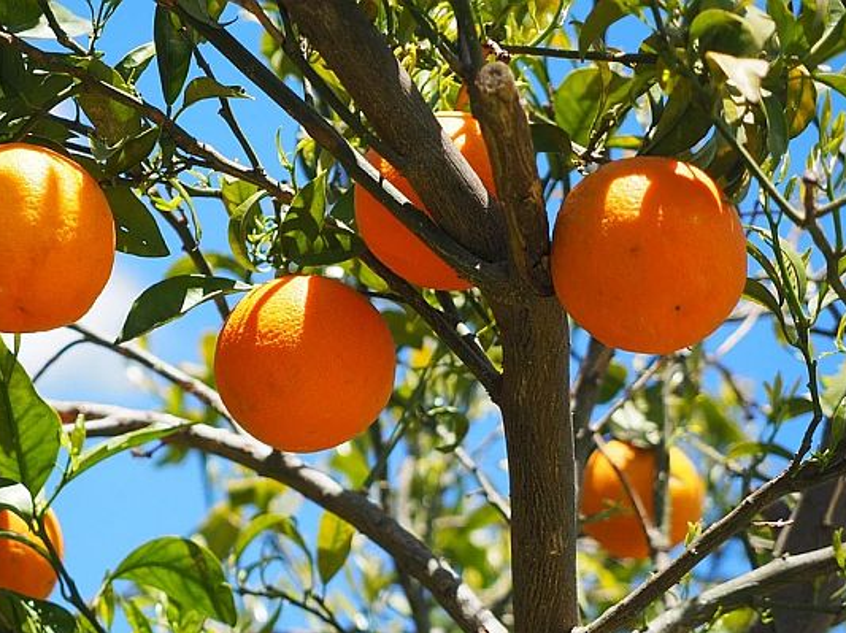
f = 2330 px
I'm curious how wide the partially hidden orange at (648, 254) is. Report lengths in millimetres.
73 millimetres
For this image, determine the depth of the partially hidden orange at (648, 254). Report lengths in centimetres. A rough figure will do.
86 centimetres
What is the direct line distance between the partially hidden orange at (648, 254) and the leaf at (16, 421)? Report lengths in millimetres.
307 millimetres
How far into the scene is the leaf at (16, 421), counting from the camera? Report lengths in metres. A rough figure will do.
1.03 metres
